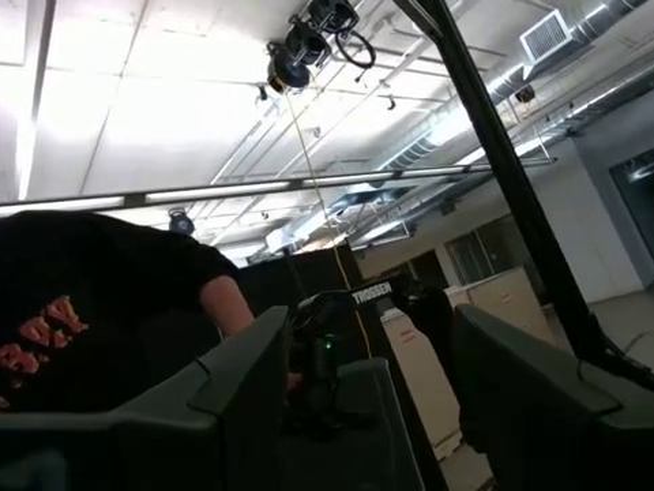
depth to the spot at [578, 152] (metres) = 5.2
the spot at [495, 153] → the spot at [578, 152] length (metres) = 5.3
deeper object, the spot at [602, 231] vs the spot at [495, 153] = spot at [602, 231]
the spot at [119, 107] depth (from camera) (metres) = 2.9
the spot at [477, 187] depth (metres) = 5.2
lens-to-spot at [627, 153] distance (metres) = 4.9
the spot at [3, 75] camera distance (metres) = 2.3
